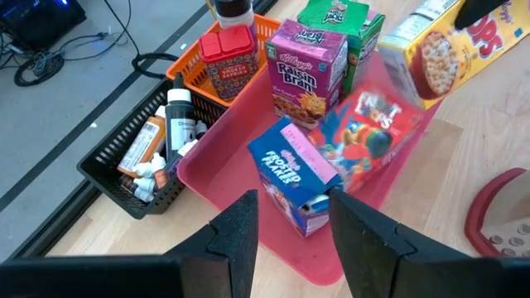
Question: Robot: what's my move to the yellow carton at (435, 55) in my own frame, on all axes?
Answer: 133mm right, 56mm up, 145mm forward

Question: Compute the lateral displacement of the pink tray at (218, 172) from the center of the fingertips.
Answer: 72mm left

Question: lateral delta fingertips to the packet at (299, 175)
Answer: 13mm right

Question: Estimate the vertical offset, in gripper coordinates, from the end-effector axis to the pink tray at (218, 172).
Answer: 83mm down

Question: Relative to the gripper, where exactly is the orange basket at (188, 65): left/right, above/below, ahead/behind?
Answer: 119mm left, 41mm up, 289mm forward

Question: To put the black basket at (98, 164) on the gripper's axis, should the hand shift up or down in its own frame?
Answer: down

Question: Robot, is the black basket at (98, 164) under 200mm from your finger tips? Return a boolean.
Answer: false

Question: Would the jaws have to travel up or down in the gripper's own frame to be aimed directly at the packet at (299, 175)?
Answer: down

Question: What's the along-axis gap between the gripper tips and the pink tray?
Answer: approximately 208mm

